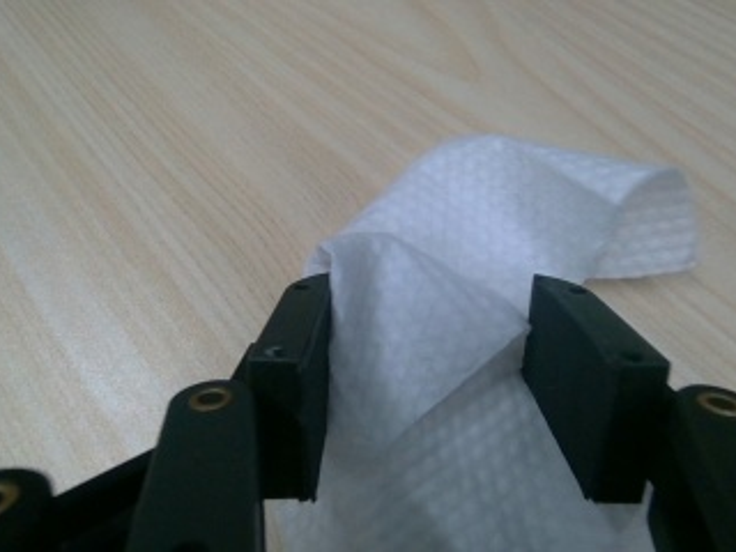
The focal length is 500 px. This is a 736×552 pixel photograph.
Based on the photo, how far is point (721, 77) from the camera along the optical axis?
149 millimetres

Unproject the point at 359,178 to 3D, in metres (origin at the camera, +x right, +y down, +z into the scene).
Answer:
(-0.002, -0.026, 0.133)

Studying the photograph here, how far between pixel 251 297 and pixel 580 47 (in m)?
0.128

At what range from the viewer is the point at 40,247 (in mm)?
125

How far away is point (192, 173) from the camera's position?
0.135 meters

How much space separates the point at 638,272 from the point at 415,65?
0.088m

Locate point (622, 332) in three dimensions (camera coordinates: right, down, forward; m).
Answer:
(0.037, 0.008, 0.071)

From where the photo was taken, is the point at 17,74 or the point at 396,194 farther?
the point at 17,74

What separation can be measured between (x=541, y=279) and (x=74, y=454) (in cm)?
9.8

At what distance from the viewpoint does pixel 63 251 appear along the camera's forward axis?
124mm

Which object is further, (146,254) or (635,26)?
(635,26)

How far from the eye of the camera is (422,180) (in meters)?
0.106

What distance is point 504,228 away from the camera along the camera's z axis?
0.330 feet

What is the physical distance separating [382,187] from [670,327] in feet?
0.253

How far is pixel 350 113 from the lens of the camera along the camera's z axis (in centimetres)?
14.3

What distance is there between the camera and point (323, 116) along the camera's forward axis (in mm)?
143

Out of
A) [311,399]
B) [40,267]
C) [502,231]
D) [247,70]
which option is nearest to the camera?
[311,399]
